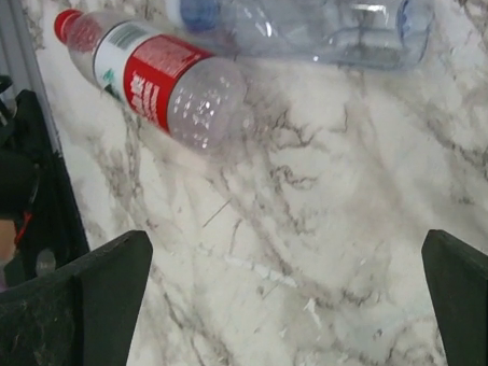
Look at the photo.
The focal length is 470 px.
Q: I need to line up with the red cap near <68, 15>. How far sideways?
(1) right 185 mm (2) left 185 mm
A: 2
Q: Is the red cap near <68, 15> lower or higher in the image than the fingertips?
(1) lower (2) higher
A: 2
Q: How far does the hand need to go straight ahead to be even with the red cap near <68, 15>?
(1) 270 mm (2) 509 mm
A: 1
